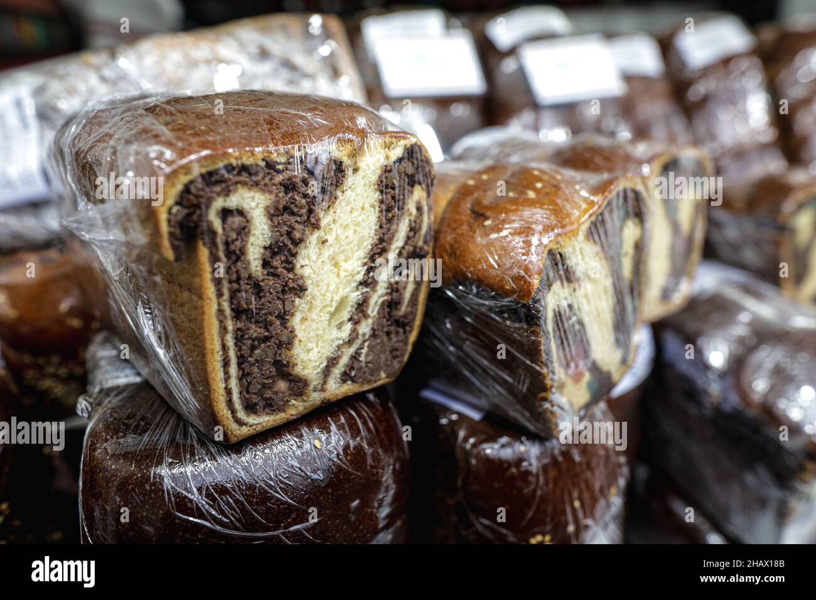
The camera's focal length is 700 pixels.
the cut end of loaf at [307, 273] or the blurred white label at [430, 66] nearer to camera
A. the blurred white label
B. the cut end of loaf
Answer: B.
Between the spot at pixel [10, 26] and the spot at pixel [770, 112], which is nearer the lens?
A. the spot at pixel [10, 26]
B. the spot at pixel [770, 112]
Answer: A.
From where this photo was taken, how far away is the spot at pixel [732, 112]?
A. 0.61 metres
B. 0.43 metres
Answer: A.
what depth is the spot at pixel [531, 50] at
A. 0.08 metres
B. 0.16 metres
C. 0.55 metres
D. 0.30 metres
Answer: C.
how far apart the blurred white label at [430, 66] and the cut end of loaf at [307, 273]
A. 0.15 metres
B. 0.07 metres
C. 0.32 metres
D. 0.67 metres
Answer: C.
